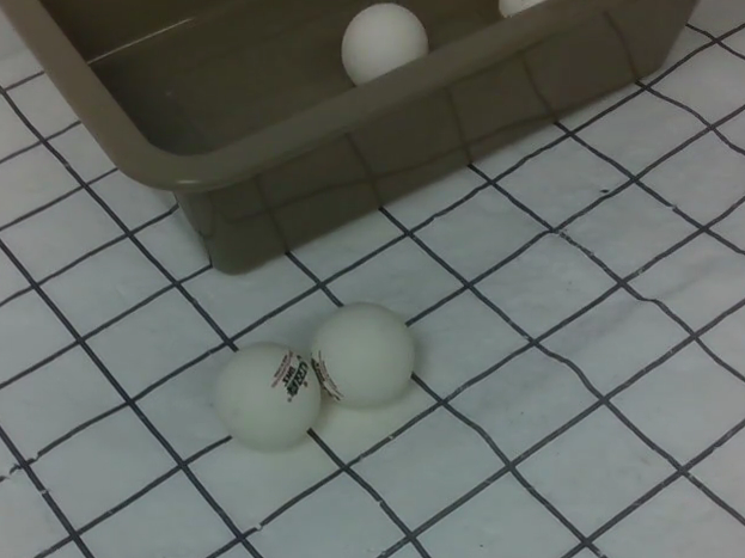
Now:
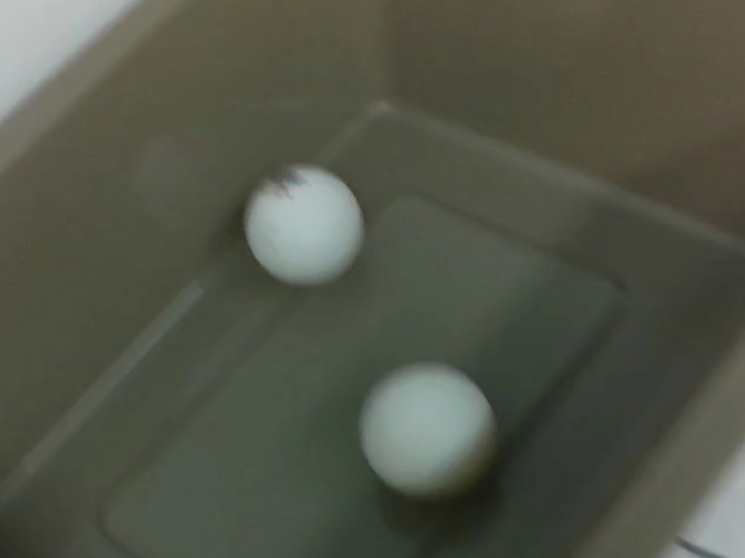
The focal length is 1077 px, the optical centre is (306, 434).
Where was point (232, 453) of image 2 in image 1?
[265, 78]
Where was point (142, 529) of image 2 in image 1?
[191, 100]
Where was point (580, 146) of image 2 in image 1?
out of view
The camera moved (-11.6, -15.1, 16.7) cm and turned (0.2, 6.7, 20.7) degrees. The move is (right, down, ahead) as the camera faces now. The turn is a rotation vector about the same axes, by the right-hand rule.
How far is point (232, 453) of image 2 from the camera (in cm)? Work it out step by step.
Match in image 1: (265, 78)
Lens distortion: small
Corrected for the turn = (265, 78) rotated by (-0.2, -6.7, -20.7) degrees = (15, 137)
Shift in y = 137 - 453 = -316 px
Pixels from centre = 137 - 434 = -297 px
Depth = (focal length * move down - pixels from centre * move ahead) / shift = (1077 * (-15.1) - (-297) * 16.7) / (-316) = (-16262.7 - (-4959.9)) / (-316) = -11302.8 / (-316) = 35.8 cm
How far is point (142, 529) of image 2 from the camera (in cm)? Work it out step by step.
Match in image 1: (191, 100)
Lens distortion: small
Corrected for the turn = (191, 100) rotated by (-0.2, -6.7, -20.7) degrees = (-50, 182)
Shift in y = 182 - 529 = -347 px
Pixels from centre = 182 - 434 = -252 px
Depth = (focal length * move down - pixels from centre * move ahead) / shift = (1077 * (-15.1) - (-252) * 16.7) / (-347) = (-16262.7 - (-4208.4)) / (-347) = -12054.3 / (-347) = 34.7 cm
